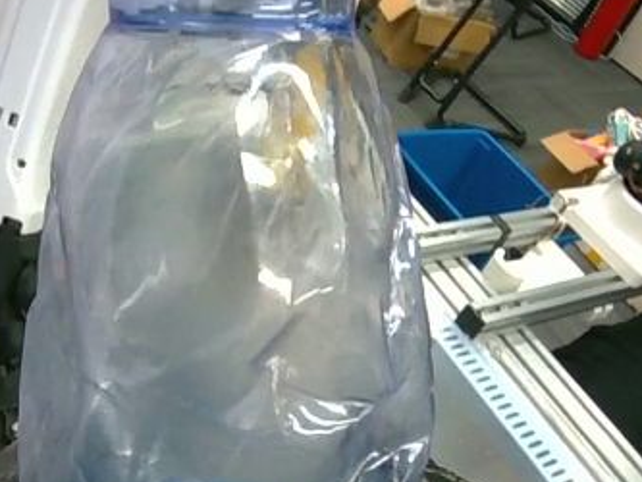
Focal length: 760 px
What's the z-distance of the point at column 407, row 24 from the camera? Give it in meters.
3.143 meters or so.
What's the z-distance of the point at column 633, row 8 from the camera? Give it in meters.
3.955 meters or so.
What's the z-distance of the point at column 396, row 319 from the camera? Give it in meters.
0.088 meters or so.
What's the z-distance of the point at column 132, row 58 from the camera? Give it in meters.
0.082 meters or so.
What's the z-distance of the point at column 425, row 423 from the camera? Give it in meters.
0.095 meters or so.
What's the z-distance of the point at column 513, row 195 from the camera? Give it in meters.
1.861 meters or so.
